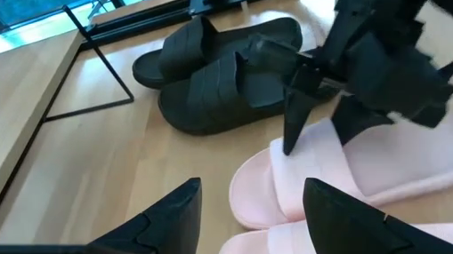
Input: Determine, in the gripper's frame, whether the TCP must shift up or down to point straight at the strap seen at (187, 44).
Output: up
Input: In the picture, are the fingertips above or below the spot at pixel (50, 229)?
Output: above
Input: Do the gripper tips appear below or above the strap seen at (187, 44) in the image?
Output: below
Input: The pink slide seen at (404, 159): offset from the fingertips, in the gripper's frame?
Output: 7.2 in right / 2.5 in down / 7.2 in forward
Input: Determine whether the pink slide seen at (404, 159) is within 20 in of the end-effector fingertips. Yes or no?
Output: yes
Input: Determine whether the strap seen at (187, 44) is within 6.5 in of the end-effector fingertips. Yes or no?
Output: no
